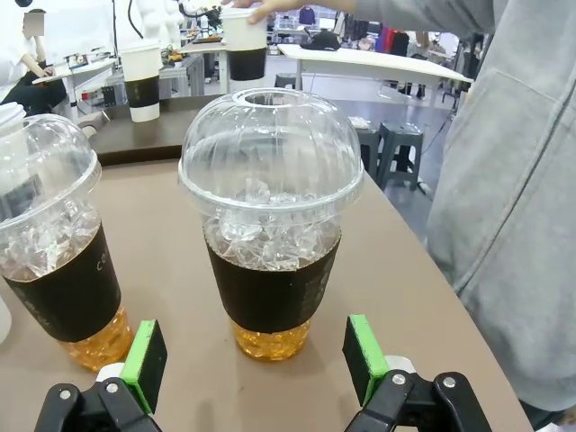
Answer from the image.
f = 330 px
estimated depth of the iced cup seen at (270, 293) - 166 millimetres
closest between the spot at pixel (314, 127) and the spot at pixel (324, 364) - The spot at pixel (314, 127)
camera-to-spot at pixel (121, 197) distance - 395 millimetres
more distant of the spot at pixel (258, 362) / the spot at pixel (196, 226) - The spot at pixel (196, 226)
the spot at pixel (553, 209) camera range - 204 millimetres
